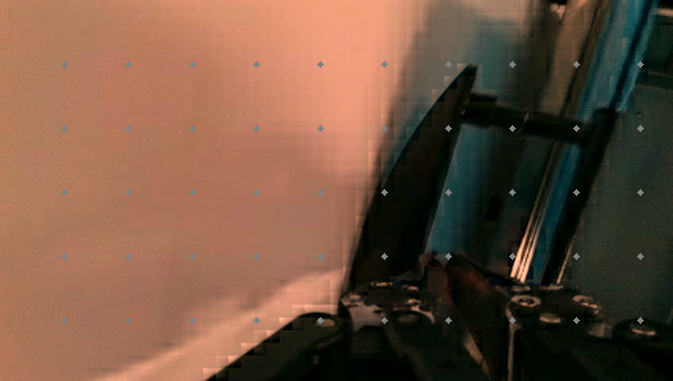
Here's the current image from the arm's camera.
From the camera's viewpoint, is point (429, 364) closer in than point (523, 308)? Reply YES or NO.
YES

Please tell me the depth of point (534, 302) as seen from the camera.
Estimated at 12.4 cm.

